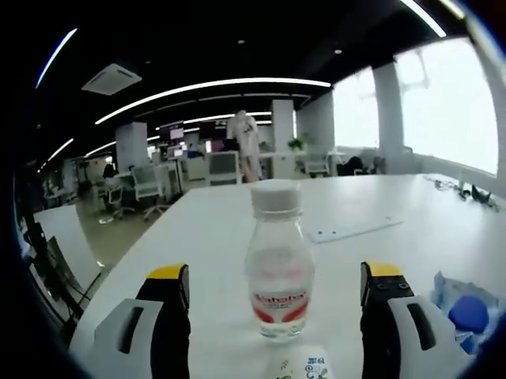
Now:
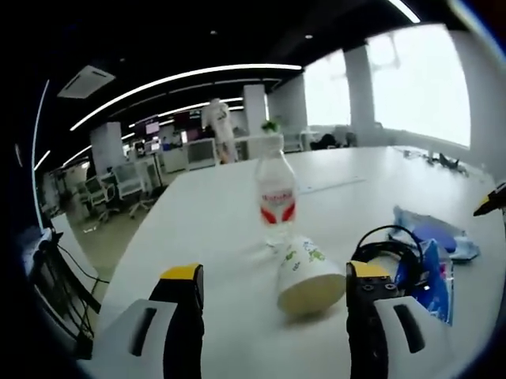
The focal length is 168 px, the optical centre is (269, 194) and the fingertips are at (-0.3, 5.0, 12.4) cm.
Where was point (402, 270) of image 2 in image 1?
out of view
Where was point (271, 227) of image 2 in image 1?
[267, 323]
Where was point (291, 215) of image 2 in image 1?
[298, 314]
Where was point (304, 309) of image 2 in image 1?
out of view
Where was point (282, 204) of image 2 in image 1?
[285, 306]
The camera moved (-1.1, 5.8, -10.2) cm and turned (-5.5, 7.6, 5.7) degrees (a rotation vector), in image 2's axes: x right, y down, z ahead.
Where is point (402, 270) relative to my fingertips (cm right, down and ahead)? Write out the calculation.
Match in image 1: out of view, so can't triangulate
Depth ≈ 16.1 cm
Right of the camera ≈ 18.6 cm
Down from the camera ≈ 10.6 cm
Offset = (right, down, depth) - fingertips = (18.6, 10.6, 16.1) - (-0.3, 5.0, 12.4) = (18.9, 5.6, 3.7) cm
Between the fingers? no
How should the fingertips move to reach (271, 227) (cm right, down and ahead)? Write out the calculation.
Match in image 1: (267, 323)
Lens distortion: too large to triangulate
Depth ≈ 22.6 cm
Right of the camera = (x - centre x) · depth / focal length = (271 - 269) · 22.6 / 168 = 0.3 cm
Down from the camera = (y - centre y) · depth / focal length = (227 - 194) · 22.6 / 168 = 4.4 cm
Offset = (right, down, depth) - fingertips = (0.3, 4.4, 22.6) - (-0.3, 5.0, 12.4) = (0.6, -0.6, 10.2) cm
Between the fingers? no
